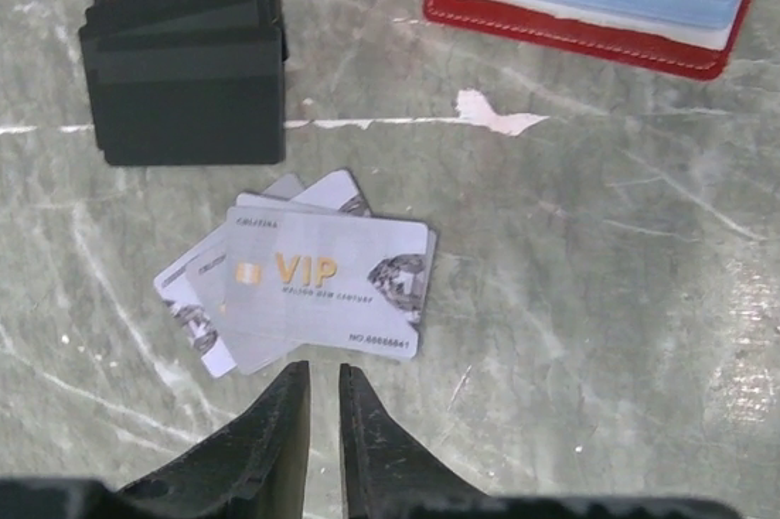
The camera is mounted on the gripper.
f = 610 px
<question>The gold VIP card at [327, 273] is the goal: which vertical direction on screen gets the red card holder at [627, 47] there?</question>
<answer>down</answer>
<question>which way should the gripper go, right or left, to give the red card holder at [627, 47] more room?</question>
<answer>left</answer>
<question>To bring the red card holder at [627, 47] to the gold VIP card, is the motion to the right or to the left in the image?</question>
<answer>left</answer>
